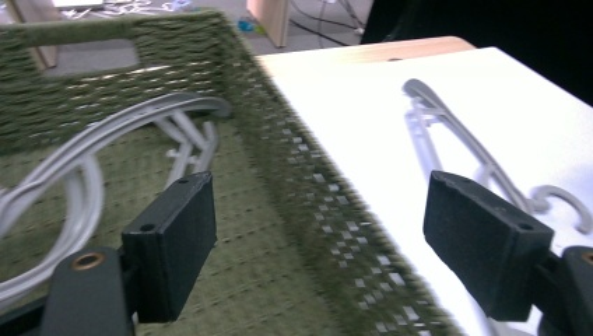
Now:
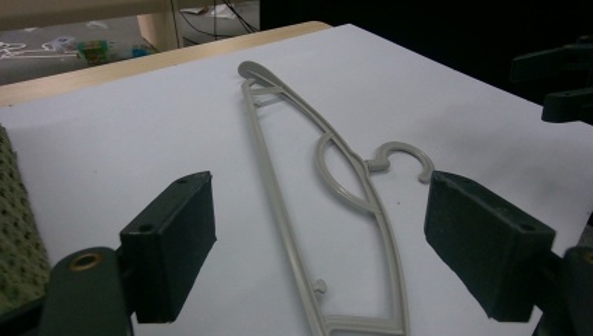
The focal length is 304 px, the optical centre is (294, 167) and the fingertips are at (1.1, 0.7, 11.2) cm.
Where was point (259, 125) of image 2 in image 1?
[433, 147]
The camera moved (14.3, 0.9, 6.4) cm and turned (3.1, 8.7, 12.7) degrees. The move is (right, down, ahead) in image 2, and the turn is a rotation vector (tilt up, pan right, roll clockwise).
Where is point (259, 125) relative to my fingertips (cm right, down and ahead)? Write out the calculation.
Match in image 1: (433, 147)
Lens distortion: small
With the camera's turn undone = (433, 147) rotated by (-3.1, -8.7, -12.7) degrees = (375, 141)
Parallax in x = 375 - 259 = 116 px
Pixels from centre = 375 - 294 = 81 px
Depth = (focal length × move right - pixels from centre × move ahead) / parallax = (304 × 14.3 - 81 × 6.4) / 116 = (4347.2 - 518.4) / 116 = 3828.8 / 116 = 33.0 cm
Right of the camera = (x - centre x) × depth / focal length = (259 - 294) × 33.0 / 304 = -3.8 cm
Down from the camera = (y - centre y) × depth / focal length = (125 - 167) × 33.0 / 304 = -4.6 cm
From the fingertips = (right, down, depth) - fingertips = (-3.8, -4.6, 33.0) - (1.1, 0.7, 11.2) = (-4.9, -5.3, 21.8) cm
Between the fingers? no
